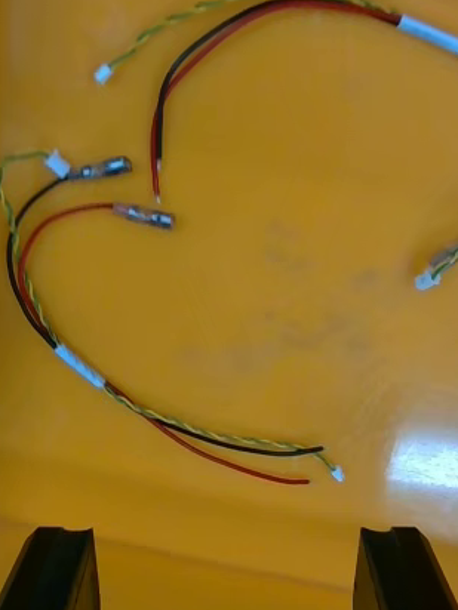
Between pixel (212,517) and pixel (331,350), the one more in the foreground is pixel (331,350).
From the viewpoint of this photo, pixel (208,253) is 21.5 cm away.
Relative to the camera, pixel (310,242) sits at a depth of 21.1 cm.
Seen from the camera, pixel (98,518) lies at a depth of 27.3 cm.
